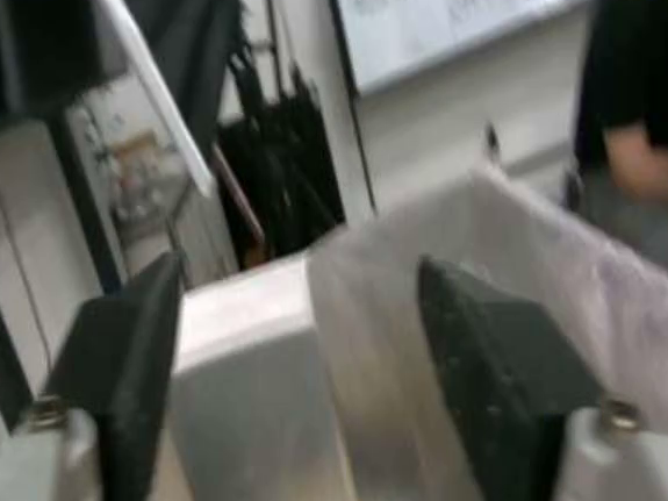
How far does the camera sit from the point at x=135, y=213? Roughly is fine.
Approximately 172 centimeters.
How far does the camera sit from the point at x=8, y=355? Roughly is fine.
Approximately 84 centimeters.
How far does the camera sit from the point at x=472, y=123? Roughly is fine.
Approximately 284 centimeters.
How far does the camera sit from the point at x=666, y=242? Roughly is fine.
Approximately 153 centimeters.
